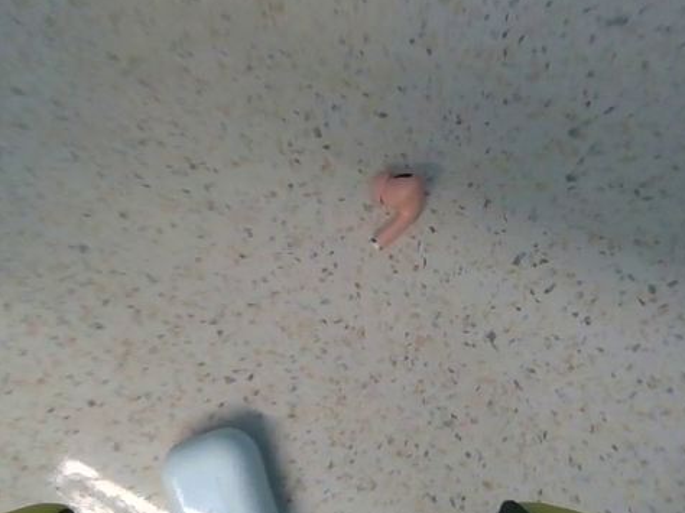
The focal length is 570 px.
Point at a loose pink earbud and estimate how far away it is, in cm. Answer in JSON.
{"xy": [398, 204], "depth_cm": 22.3}
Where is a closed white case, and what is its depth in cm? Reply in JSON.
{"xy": [224, 499], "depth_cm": 22.8}
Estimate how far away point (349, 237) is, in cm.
23.8
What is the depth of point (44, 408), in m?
0.276
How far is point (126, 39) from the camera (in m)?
0.270
